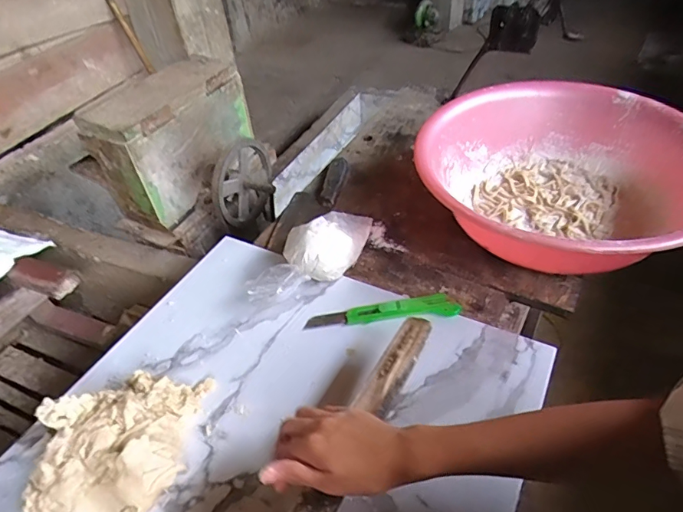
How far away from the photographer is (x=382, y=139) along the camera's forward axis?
0.90 metres

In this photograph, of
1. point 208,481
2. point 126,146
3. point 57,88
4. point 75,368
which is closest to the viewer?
point 208,481

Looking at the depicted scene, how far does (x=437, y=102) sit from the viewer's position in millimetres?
992

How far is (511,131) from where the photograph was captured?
84.6cm

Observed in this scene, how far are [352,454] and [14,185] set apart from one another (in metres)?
1.49

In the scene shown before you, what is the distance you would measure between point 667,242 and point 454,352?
26.3 cm

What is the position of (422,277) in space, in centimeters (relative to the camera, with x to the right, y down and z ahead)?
(11.4, 3.0, 64.1)

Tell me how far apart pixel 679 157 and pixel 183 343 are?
73.6 centimetres

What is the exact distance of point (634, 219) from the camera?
2.206 feet

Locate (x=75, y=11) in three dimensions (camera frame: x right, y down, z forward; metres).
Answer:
(-0.872, -0.804, 1.589)

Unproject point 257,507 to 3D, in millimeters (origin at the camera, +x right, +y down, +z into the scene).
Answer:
(-79, 241, 450)

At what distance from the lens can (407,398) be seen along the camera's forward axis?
0.51m

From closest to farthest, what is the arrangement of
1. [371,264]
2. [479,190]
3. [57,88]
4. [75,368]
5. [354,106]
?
[371,264]
[479,190]
[75,368]
[57,88]
[354,106]

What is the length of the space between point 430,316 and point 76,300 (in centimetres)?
99.2

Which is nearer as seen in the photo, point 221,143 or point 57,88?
point 221,143

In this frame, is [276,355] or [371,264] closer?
[276,355]

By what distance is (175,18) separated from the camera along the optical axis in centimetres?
168.7

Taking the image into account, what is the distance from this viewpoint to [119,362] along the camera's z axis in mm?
579

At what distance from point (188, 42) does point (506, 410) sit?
1738 millimetres

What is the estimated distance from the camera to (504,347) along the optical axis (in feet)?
1.77

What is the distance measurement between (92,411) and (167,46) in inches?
64.48

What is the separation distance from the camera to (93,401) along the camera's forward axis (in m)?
0.49

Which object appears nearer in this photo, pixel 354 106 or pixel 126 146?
pixel 126 146
